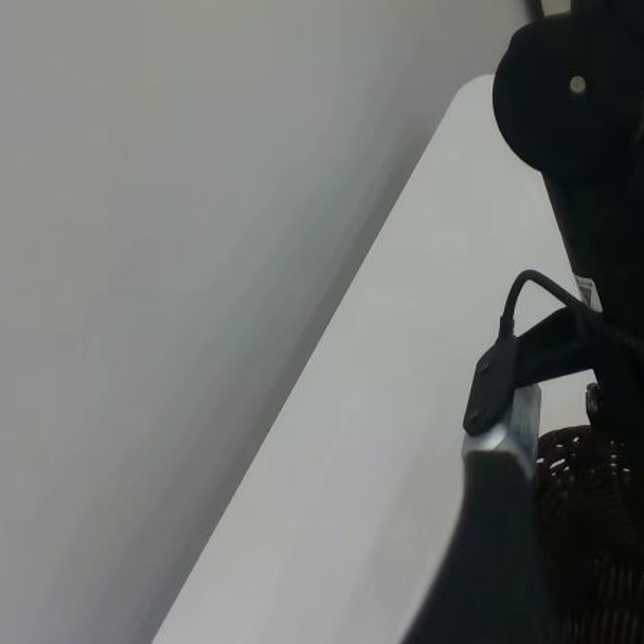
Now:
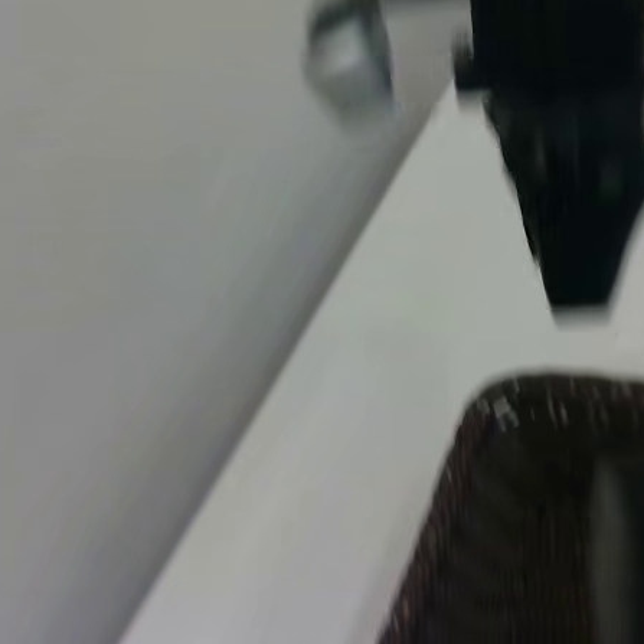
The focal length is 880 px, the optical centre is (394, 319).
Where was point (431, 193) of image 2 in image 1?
[430, 228]
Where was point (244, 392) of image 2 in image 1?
[237, 441]
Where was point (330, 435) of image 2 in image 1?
[328, 489]
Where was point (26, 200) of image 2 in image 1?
[0, 248]
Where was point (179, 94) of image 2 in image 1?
[164, 131]
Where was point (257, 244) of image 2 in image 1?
[248, 285]
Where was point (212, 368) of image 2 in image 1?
[203, 416]
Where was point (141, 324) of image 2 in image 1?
[126, 374]
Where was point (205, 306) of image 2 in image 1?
[194, 352]
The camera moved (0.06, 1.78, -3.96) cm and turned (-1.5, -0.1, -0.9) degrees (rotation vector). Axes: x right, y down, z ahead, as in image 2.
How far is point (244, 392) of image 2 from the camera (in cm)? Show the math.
Same point in image 1: (237, 441)
Lens distortion: small
With the camera's turn undone = (237, 441) rotated by (1.5, 0.1, 0.9) degrees = (237, 415)
Parallax in y = 415 − 392 = 23 px
Pixels from centre = 415 − 319 = 96 px
Depth = (focal length × move down − pixels from centre × move ahead) / parallax = (880 × 1.78 − 96 × (-3.96)) / 23 = (1566.4 − (-380.16)) / 23 = 1946.56 / 23 = 84.6 cm
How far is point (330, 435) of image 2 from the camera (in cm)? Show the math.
Same point in image 1: (328, 489)
Lens distortion: small
With the camera's turn undone = (328, 489) rotated by (1.5, 0.1, 0.9) degrees = (327, 464)
Parallax in y = 464 − 435 = 29 px
Pixels from centre = 464 − 319 = 145 px
Depth = (focal length × move down − pixels from centre × move ahead) / parallax = (880 × 1.78 − 145 × (-3.96)) / 29 = (1566.4 − (-574.2)) / 29 = 2140.6 / 29 = 73.8 cm
